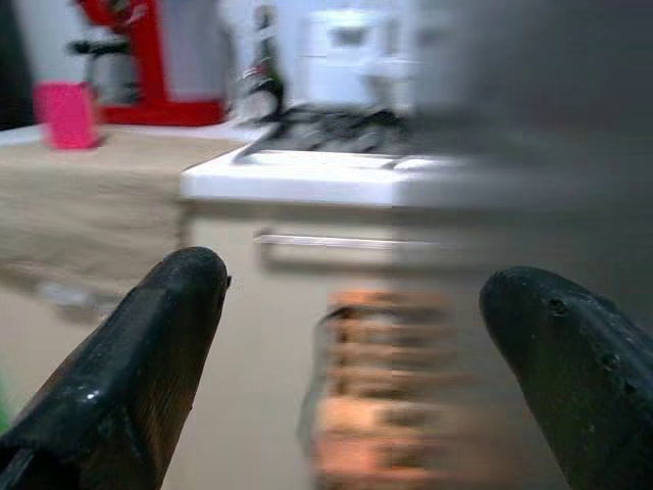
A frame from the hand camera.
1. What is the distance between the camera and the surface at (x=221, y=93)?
Roughly 0.911 meters.
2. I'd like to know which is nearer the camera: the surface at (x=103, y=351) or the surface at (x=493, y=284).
The surface at (x=103, y=351).
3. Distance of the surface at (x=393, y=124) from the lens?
Roughly 0.795 meters.
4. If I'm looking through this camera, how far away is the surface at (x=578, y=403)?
Roughly 0.069 meters.
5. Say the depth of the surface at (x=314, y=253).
Roughly 0.577 meters.
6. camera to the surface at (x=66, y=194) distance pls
Roughly 0.543 meters.
